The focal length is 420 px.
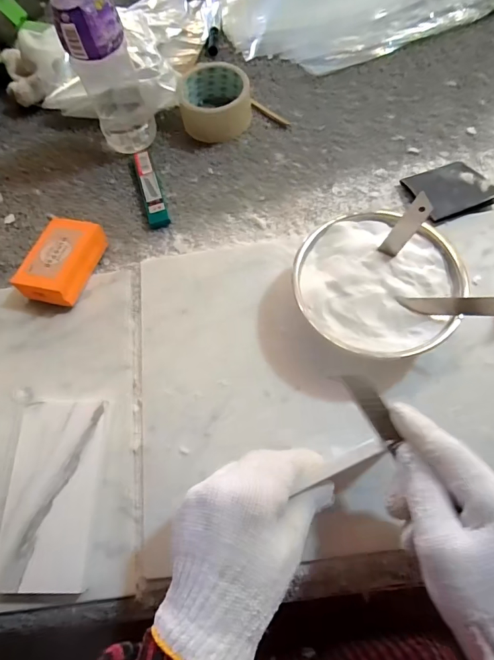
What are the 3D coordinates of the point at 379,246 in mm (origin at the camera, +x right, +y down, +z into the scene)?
(123, -77, 387)

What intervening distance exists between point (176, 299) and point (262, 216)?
0.144 meters

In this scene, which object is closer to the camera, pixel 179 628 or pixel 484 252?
pixel 179 628

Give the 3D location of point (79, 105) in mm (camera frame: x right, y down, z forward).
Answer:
(-222, -297, 555)

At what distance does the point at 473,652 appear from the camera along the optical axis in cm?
22.4

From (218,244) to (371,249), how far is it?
6.71 inches

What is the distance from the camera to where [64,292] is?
0.422 meters

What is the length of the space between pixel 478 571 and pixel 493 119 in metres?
0.526

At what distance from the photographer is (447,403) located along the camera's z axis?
367mm

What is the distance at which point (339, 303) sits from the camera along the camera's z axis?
37.0 cm

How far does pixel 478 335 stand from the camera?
392 millimetres

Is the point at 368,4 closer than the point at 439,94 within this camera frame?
No

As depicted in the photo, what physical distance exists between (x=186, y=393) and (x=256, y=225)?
0.688ft

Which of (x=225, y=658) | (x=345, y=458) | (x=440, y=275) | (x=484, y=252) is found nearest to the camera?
(x=225, y=658)

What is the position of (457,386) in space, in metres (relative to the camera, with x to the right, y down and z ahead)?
(0.188, 0.050, 0.374)

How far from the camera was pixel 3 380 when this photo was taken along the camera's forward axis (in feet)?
1.346

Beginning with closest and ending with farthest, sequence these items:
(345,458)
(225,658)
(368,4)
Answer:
(225,658) < (345,458) < (368,4)

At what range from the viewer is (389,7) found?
1.971 feet

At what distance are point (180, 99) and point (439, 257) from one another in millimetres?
367

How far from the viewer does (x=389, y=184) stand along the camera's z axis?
1.602 feet

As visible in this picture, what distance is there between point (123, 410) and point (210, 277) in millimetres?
159

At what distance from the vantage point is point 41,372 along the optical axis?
0.413 meters

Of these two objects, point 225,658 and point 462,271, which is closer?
point 225,658
